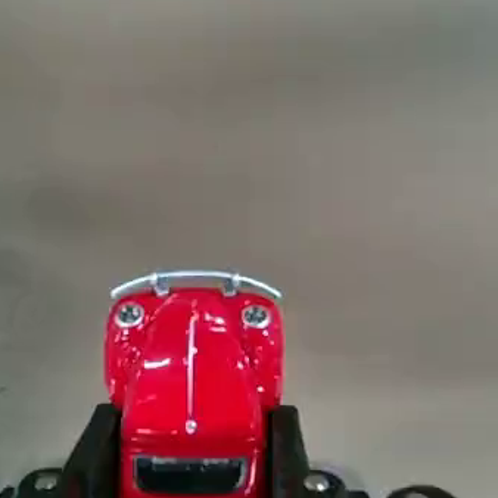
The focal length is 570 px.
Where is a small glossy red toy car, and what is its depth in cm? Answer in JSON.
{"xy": [192, 336], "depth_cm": 14.1}
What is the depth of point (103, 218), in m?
0.416
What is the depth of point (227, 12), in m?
0.382
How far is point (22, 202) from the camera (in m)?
0.410
